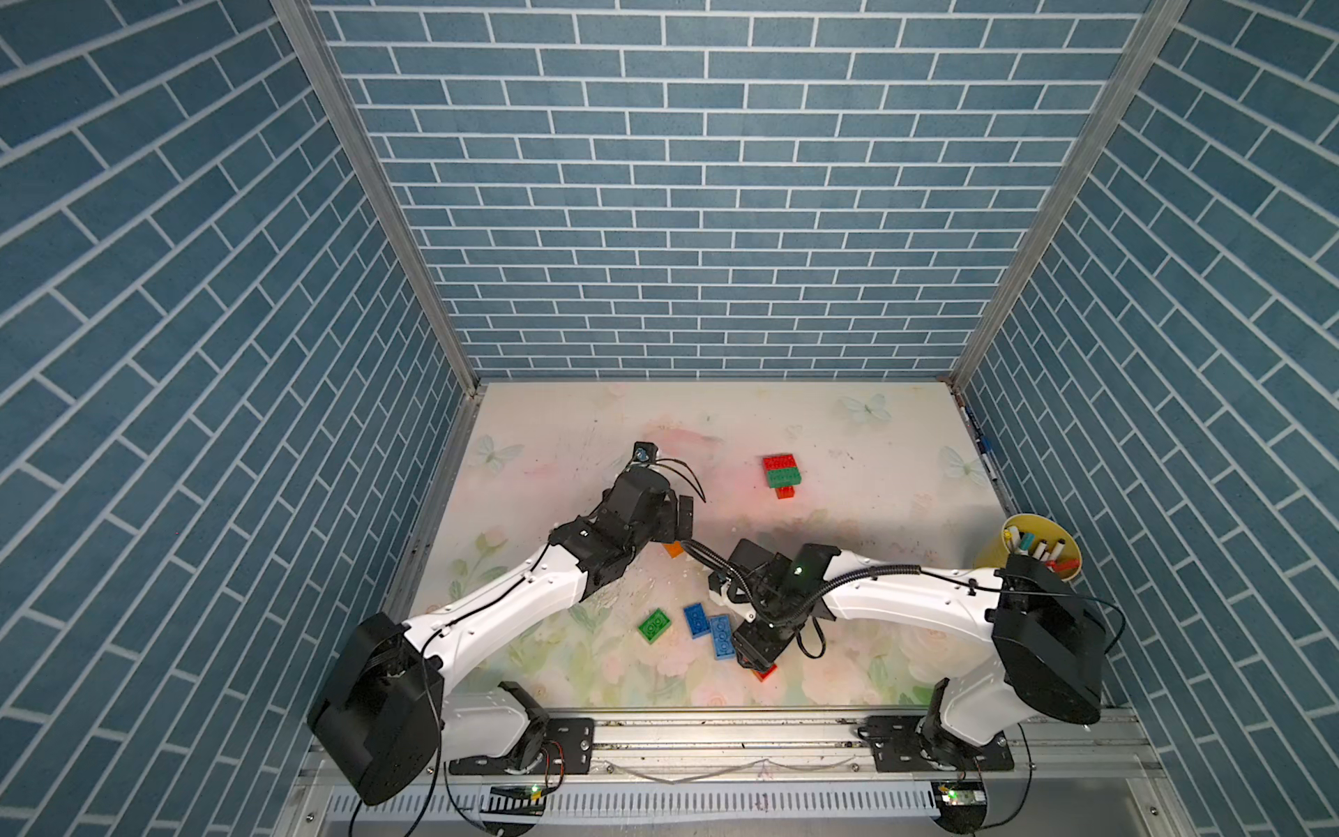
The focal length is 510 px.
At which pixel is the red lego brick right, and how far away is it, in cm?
(781, 462), 103.9 cm
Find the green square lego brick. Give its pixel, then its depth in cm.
(653, 627), 85.2 cm
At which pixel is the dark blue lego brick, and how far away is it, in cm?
(698, 621), 85.6 cm
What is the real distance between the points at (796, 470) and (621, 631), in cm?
44.9
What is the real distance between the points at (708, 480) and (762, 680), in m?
0.396
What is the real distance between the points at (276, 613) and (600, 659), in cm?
44.9
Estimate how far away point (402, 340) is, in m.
1.001
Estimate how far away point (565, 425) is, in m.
1.158
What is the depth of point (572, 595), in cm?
56.0
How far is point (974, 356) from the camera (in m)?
1.204
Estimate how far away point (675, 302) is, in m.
1.096
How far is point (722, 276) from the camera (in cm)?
105.3
